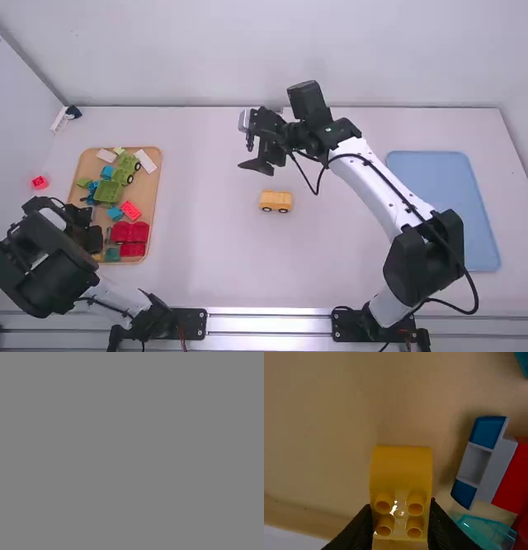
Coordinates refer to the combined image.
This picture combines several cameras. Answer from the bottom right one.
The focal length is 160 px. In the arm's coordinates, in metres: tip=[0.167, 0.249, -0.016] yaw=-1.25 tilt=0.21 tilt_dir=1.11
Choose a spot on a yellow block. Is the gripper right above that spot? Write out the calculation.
Yellow block: pixel (401, 467)
Where the gripper would land: (400, 510)
Gap right in the image ≈ 0.001 m
Gap up in the image ≈ 0.029 m
Image right, in the arm's axes = (cos(yaw), sin(yaw)) = (cos(-1.25), sin(-1.25)) = (0.315, -0.949)
Image up, in the arm's axes = (-sin(yaw), cos(yaw)) = (0.949, 0.315)
Move = gap right * image right + gap up * image up = 0.001 * (0.315, -0.949) + 0.029 * (0.949, 0.315) = (0.028, 0.008) m
New position = tip + move = (0.167, 0.249) + (0.028, 0.008) = (0.195, 0.257) m
Length of the move = sqrt(0.028^2 + 0.008^2) = 0.029 m
Lined up (within 0.02 m)? 0.029 >= 0.02, so no
